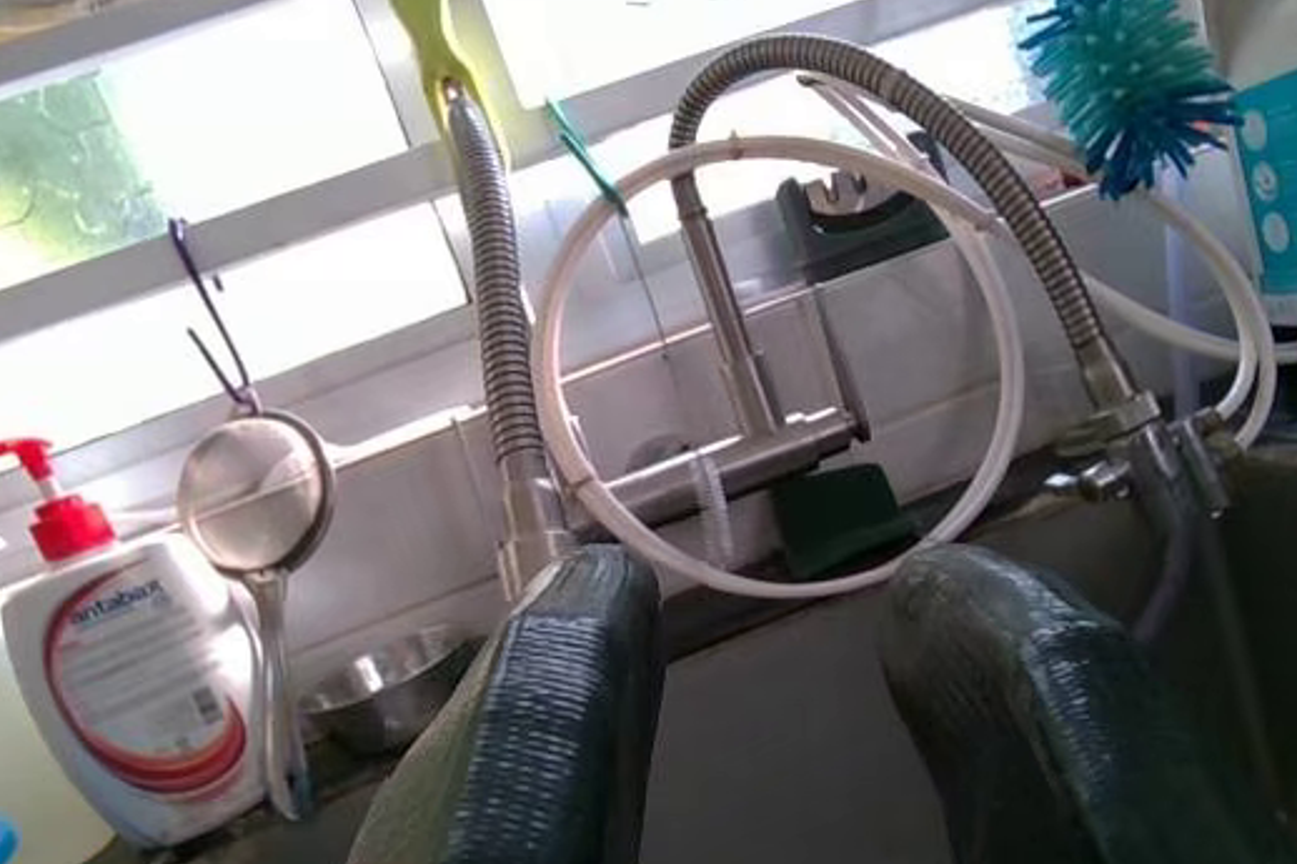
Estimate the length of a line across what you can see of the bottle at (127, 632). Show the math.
Physical span ≈ 15.6 cm
Opposite edges: (81, 500), (199, 833)
Apparent span = √((199 − 81)² + (833 − 500)²) = 353 px
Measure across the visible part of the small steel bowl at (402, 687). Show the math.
Physical span ≈ 7.9 cm
Opposite edges: (330, 733), (478, 639)
Apparent span = √((478 − 330)² + (733 − 639)²) = 175 px
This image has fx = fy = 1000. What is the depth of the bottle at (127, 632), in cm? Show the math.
Depth = focal length × physical span ÷ apparent span = 1000 × 15.6 ÷ 353 = 44.2 cm
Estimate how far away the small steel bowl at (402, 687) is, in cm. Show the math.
Depth = focal length × physical span ÷ apparent span = 1000 × 7.9 ÷ 175 = 45.1 cm
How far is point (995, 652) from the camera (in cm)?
7.5
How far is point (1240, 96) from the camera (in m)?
0.473
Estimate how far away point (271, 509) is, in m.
0.470
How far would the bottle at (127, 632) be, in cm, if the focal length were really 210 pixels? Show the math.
Depth = focal length × physical span ÷ apparent span = 210 × 15.6 ÷ 353 = 9.3 cm
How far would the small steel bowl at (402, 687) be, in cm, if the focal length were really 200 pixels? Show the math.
Depth = focal length × physical span ÷ apparent span = 200 × 7.9 ÷ 175 = 9.0 cm
